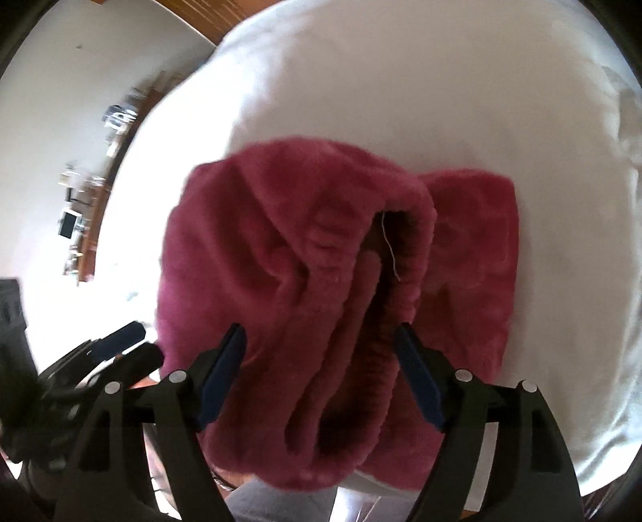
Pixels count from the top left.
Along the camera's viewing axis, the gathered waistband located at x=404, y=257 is 13 cm out.
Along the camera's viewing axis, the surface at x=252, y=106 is 31 cm out.
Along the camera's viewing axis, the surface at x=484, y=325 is 14 cm out.
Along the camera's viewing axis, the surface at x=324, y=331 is 11 cm out.
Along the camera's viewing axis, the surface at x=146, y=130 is 57 cm out.
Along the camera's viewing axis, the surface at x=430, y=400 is 7 cm out.
